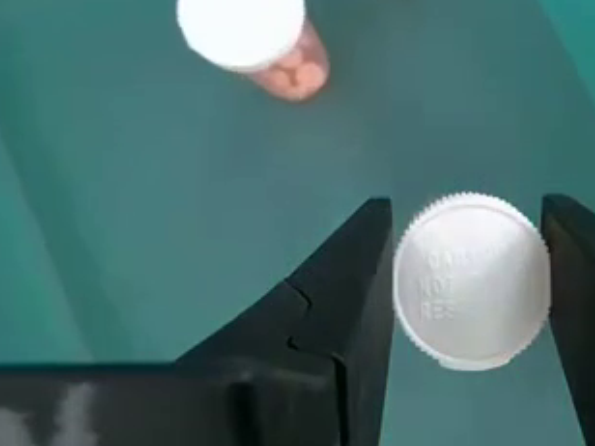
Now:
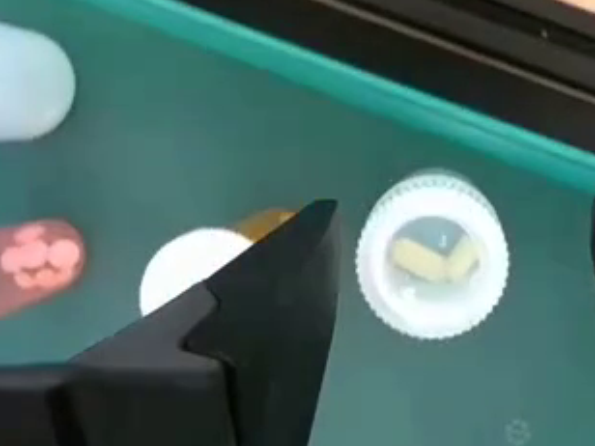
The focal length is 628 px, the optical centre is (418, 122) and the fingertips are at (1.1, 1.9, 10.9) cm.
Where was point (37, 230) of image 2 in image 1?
[307, 41]
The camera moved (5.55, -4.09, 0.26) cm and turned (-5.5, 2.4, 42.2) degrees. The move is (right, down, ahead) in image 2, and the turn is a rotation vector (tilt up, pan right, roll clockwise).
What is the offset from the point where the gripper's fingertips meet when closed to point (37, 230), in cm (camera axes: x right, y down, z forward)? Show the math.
Same point in image 1: (307, 41)
Lens distortion: small
Corrected for the turn = (307, 41) rotated by (5.5, -2.4, -42.2) degrees = (233, 91)
Parallax in x = 233 - 37 = 196 px
Pixels from centre = 233 - 418 = -185 px
Depth = (focal length × move right - pixels from centre × move ahead) / parallax = (628 × 5.55 - (-185) × 0.26) / 196 = (3485.4 - (-48.1)) / 196 = 3533.5 / 196 = 18.0 cm
Right of the camera = (x - centre x) × depth / focal length = (37 - 418) × 18.0 / 628 = -10.9 cm
Down from the camera = (y - centre y) × depth / focal length = (230 - 122) × 18.0 / 628 = 3.1 cm
From the fingertips = (right, down, depth) - fingertips = (-10.9, 3.1, 18.0) - (1.1, 1.9, 10.9) = (-12.0, 1.2, 7.1) cm
Between the fingers? no
